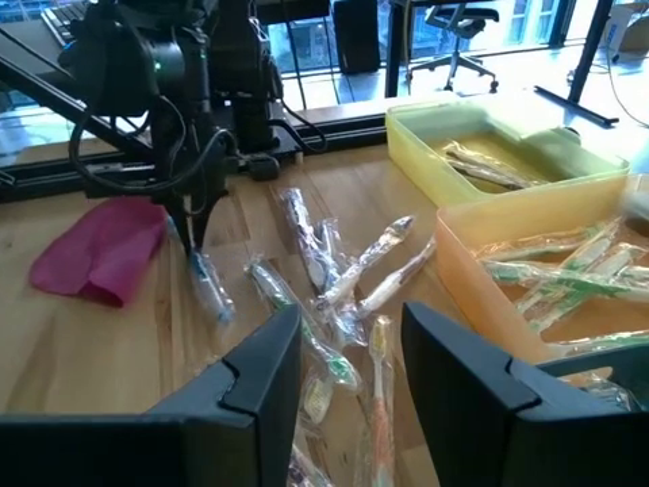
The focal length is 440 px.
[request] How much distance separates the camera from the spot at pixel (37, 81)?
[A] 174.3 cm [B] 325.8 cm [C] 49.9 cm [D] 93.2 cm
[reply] [C] 49.9 cm
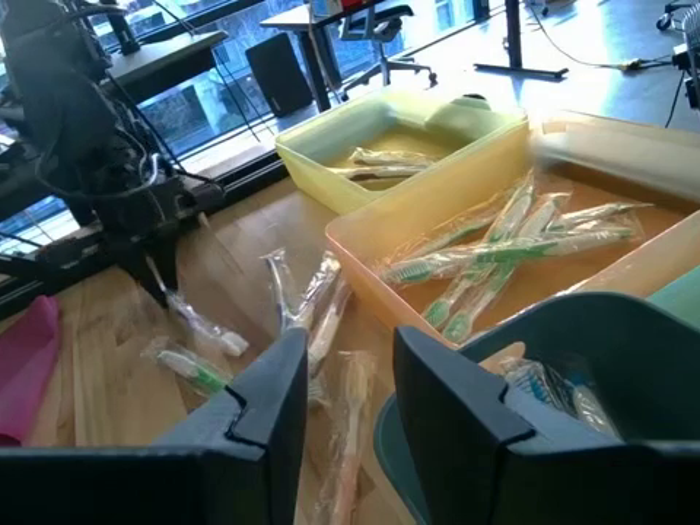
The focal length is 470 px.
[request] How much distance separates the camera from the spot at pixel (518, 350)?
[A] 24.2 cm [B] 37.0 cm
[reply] [A] 24.2 cm
